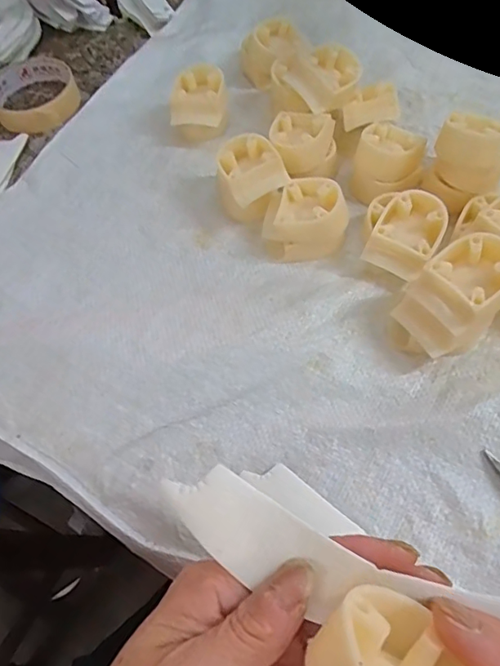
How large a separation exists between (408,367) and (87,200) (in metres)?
0.309

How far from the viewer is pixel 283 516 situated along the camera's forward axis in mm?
173

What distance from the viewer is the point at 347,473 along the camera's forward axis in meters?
0.316

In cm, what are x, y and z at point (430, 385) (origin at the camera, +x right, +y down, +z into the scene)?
(12.2, 3.6, 34.0)

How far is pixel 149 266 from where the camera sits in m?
0.405

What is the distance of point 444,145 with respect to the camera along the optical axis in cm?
38.5

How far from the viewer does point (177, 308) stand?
376 mm

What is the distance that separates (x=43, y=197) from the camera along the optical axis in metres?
0.445

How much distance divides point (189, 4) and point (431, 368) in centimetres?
48.8

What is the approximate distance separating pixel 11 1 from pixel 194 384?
0.539 metres

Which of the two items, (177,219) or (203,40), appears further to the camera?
(203,40)

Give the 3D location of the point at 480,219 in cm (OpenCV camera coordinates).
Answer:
(16.5, -8.2, 36.1)

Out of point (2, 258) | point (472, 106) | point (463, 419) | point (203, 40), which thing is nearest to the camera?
point (463, 419)

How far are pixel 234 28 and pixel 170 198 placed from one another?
236 millimetres

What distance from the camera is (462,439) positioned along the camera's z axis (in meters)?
0.317

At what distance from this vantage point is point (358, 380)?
1.127 feet

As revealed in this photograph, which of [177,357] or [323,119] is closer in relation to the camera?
[177,357]

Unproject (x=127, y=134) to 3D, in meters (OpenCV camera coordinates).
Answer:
(-0.118, -0.191, 0.484)

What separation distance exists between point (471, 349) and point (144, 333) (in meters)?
0.232

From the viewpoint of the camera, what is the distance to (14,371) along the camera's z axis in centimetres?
35.3

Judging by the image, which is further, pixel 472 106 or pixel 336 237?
pixel 472 106

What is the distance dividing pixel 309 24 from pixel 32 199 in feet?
1.134

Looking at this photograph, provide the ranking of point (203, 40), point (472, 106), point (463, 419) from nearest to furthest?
point (463, 419)
point (472, 106)
point (203, 40)
